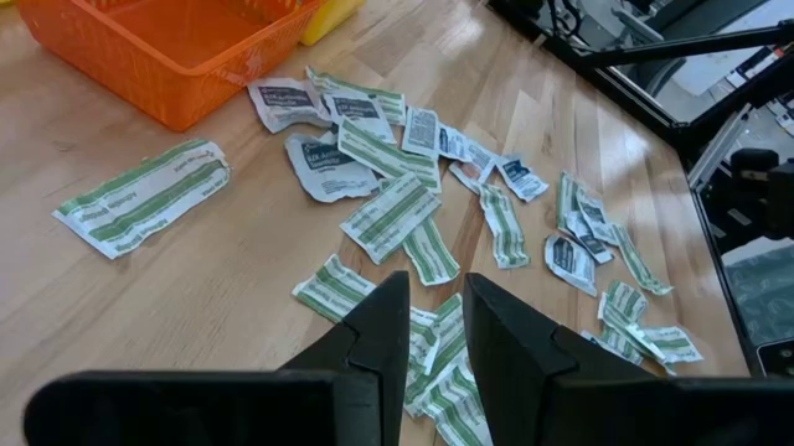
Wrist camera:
To point right at the orange basket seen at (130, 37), the image-frame shift for the gripper is up.
The picture puts the orange basket at a depth of 17.7 cm.
The lateral shift required before the jaws line up with the orange basket is 13.0 cm left.
